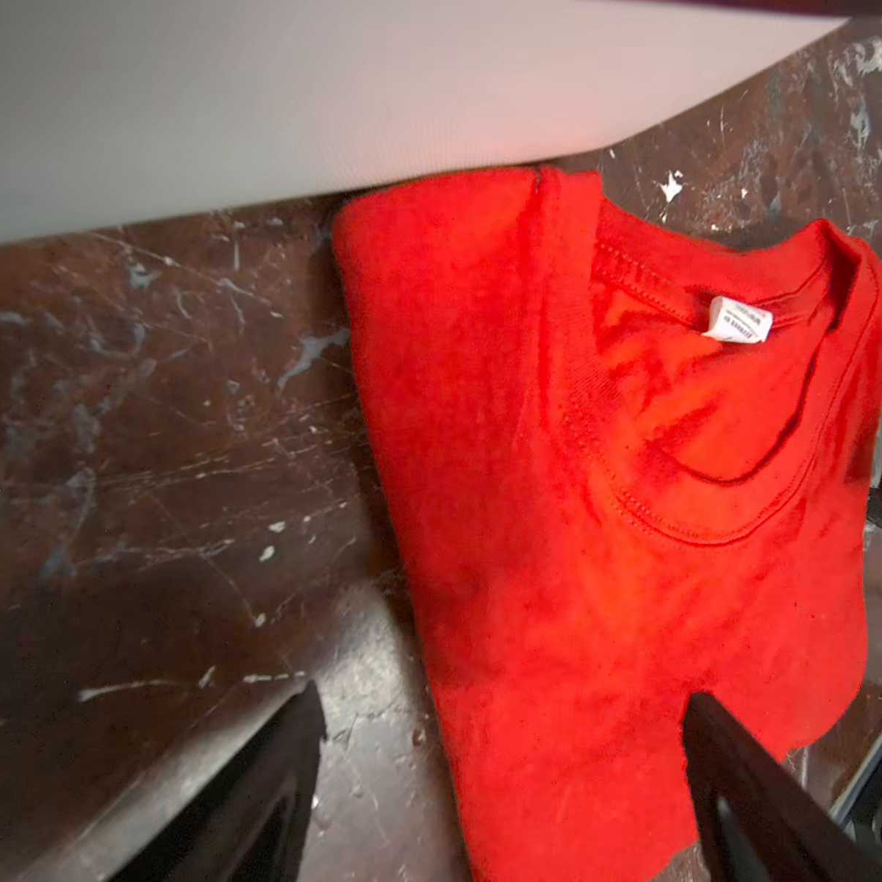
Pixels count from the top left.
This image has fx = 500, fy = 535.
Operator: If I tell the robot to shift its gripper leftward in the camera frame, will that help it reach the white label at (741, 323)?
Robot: no
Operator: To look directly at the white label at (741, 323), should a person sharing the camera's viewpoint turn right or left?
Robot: right
